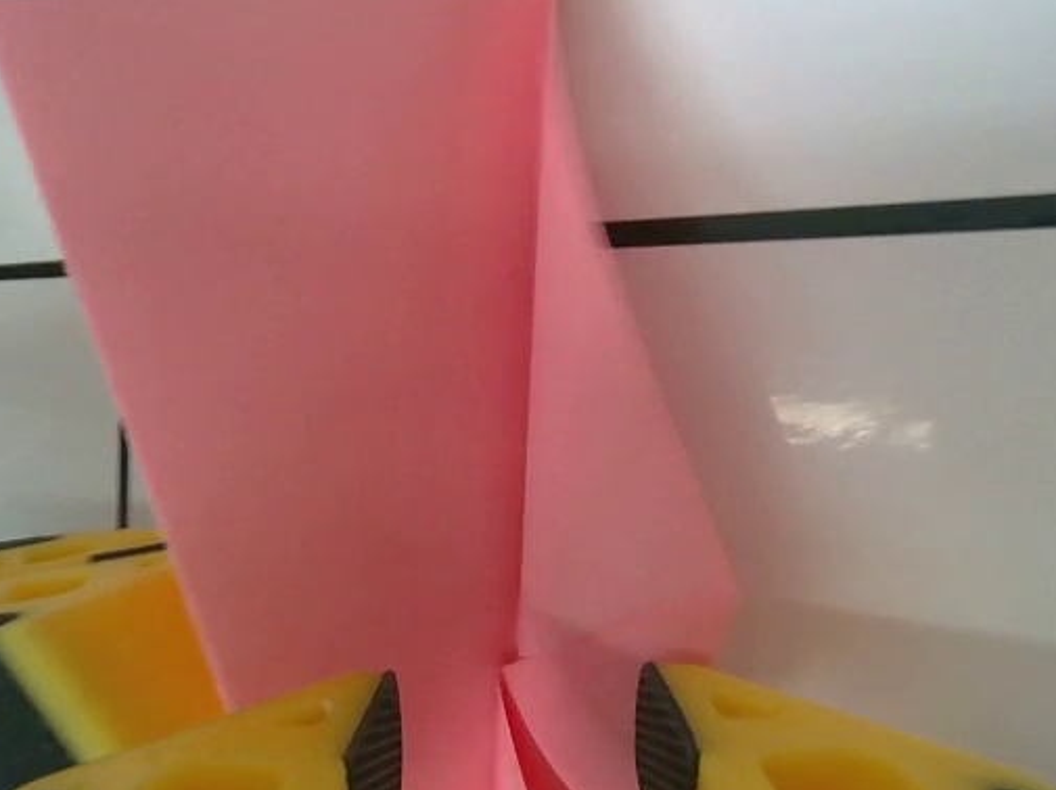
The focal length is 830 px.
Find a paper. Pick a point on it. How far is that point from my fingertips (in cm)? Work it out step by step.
Where the fingertips would meet: pixel (519, 710), depth ~ 9.3 cm
Paper: pixel (341, 266), depth ~ 10.8 cm
Ahead = object depth - fingertip depth = 10.8 - 9.3 = 1.5 cm
Right of the fingertips ~ -2.3 cm
Down from the fingertips ~ -5.3 cm
Straight-line distance = sqrt(ahead**2 + right**2 + down**2) = sqrt(1.5**2 + (-2.3)**2 + (-5.3)**2) = 6.0 cm
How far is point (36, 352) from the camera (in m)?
0.195
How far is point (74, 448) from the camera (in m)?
0.188
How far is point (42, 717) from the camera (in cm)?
9.9
